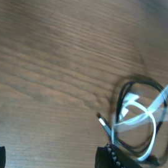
Who's farther from the camera here, pixel (81, 166) or pixel (106, 162)?
=> Pixel (81, 166)
Check: pixel (150, 98) nearer than 55 centimeters to camera? Answer yes or no.
=> Yes
Let me know the depth of pixel (83, 140).
=> ~30 centimeters
Pixel (76, 115) — depth?
=> ~30 centimeters
Estimate the camera's range to pixel (123, 47).
=> ~35 centimeters
How far is pixel (86, 31) from where the picture was taken?
=> ~32 centimeters
